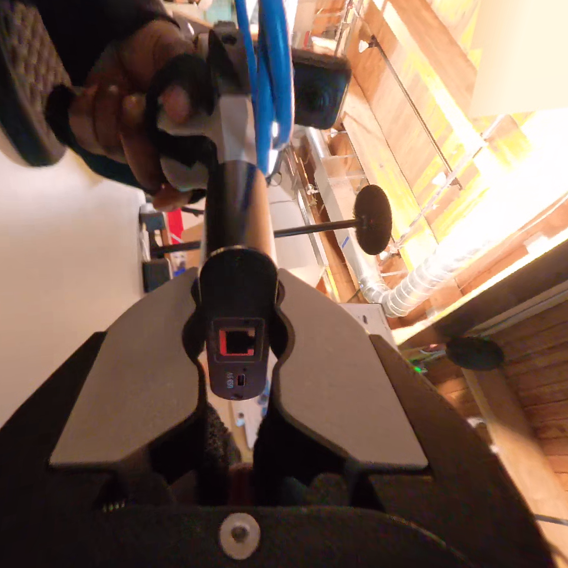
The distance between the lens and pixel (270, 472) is 0.4 feet.
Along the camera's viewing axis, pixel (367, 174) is 14.5 feet out.
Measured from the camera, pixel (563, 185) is 6.6 feet away.
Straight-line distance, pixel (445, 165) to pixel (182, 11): 9.7 feet.
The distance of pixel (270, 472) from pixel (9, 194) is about 0.7 feet.
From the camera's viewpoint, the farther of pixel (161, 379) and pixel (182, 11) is pixel (182, 11).
